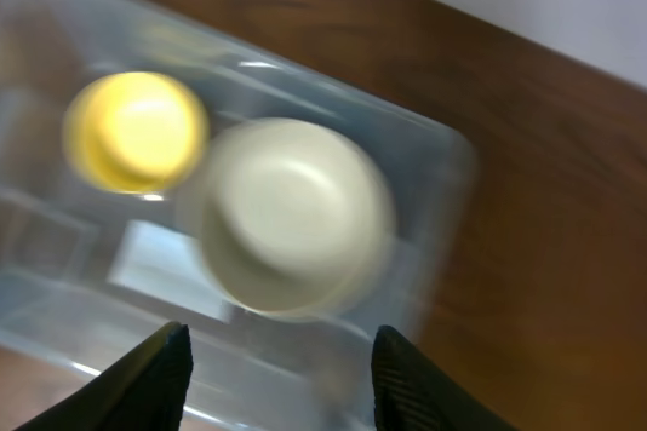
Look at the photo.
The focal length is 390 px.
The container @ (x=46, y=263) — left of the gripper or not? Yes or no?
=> Yes
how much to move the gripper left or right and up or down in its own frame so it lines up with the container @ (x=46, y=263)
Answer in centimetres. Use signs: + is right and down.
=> (-24.5, 15.0)
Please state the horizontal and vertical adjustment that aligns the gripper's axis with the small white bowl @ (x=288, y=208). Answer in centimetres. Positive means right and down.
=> (1.0, 8.6)
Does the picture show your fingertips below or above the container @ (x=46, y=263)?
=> Below
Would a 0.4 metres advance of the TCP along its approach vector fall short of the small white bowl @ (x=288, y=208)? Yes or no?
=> No
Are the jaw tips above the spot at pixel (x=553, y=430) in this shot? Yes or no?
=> Yes
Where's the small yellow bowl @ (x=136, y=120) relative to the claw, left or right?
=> left
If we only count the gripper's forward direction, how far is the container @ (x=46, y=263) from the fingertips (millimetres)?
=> 279
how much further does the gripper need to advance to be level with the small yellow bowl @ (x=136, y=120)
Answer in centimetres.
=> 34.2
